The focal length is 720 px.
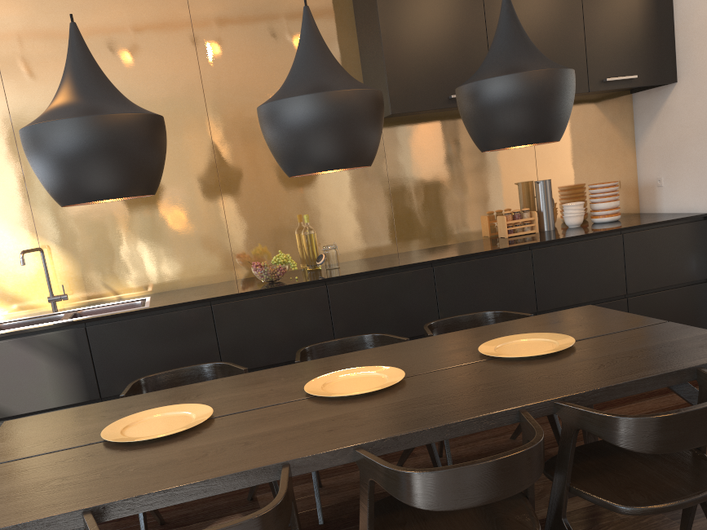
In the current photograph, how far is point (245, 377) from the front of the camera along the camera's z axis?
2844mm

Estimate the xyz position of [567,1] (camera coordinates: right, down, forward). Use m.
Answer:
(1.29, -1.59, 4.46)

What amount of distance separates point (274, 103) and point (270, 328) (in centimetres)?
187

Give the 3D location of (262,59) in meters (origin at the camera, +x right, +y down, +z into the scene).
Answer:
(-0.55, -1.24, 4.50)

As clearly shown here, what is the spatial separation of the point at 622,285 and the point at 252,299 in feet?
7.52

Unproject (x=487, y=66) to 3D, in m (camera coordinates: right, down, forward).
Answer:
(0.45, -0.67, 2.49)

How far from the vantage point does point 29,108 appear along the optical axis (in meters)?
4.20

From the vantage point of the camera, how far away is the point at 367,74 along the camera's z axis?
15.0 feet

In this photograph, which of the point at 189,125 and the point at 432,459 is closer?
the point at 432,459

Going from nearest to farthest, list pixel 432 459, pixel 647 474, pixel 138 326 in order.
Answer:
pixel 647 474 → pixel 432 459 → pixel 138 326

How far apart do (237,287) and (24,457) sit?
6.53 ft

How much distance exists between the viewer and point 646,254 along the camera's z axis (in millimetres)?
4471

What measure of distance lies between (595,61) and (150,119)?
328 centimetres

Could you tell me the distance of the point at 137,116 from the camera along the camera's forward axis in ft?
6.92

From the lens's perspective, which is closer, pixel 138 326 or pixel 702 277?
pixel 138 326

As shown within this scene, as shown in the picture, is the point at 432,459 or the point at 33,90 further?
the point at 33,90

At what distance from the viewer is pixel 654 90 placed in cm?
493

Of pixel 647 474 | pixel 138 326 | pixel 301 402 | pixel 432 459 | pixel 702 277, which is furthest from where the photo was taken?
pixel 702 277

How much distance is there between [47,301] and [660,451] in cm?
358

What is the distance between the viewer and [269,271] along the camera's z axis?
4.03 meters

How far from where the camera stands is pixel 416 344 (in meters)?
2.98

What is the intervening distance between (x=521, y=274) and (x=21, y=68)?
10.0 ft

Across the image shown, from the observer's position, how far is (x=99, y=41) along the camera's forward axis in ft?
14.0
